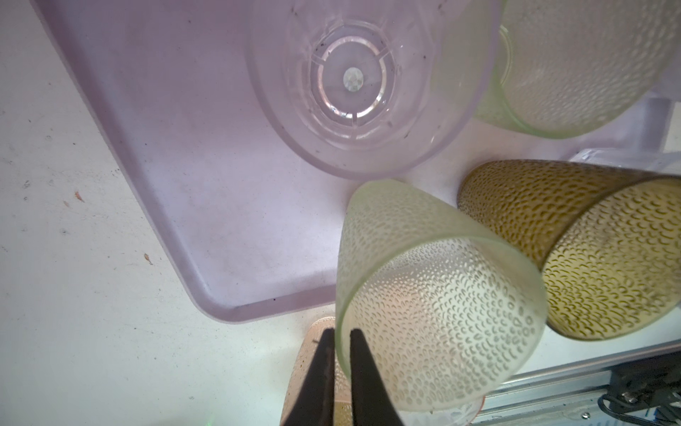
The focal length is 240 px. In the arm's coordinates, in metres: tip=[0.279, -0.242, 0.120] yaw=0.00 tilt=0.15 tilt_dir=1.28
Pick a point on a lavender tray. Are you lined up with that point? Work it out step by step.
Lavender tray: pixel (184, 185)
Where the gripper would land: (333, 231)
Error right in the image: about -0.111 m
Error up in the image: about 0.038 m
Image right, in the arm's axes = (cos(yaw), sin(yaw)) = (cos(0.00), sin(0.00)) = (1.000, 0.000)
Image up, in the arm's axes = (-sin(yaw), cos(yaw)) = (0.000, 1.000)
Move = error right * image right + error up * image up = -0.111 * (1.000, 0.000) + 0.038 * (0.000, 1.000) = (-0.111, 0.038) m
Target = tip + move = (0.279, -0.242) + (-0.111, 0.038) = (0.168, -0.204) m
Distance to move = sqrt((-0.111)^2 + 0.038^2) = 0.117 m
Lined up (within 0.02 m)? 0.117 >= 0.02, so no
